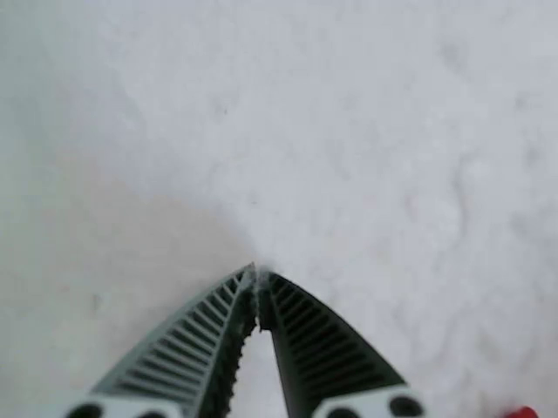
Query: Check which of pixel (223, 327) and pixel (554, 221) is farther from the camera. Answer in a sentence.
Result: Pixel (554, 221) is further away.
Query: I'd like to know the distance between pixel (554, 221) and pixel (250, 209). Tell me briefly.
Result: Just about 104 mm.
Query: In this picture, how far from the camera is pixel (105, 50)? Tell me briefly.
Result: Roughly 132 mm.
Query: depth of pixel (14, 26)
Tell me briefly.
Result: 131 mm from the camera.
Query: Where along the depth axis is pixel (514, 191), counting from the camera? Tell me briefly.
Result: Approximately 134 mm.
Query: Depth of pixel (520, 396) from the viewer? Tell me briefly.
Result: About 141 mm.
Query: how far apart pixel (520, 396) and pixel (14, 26)
Tell me briefly.
Result: Looks like 217 mm.
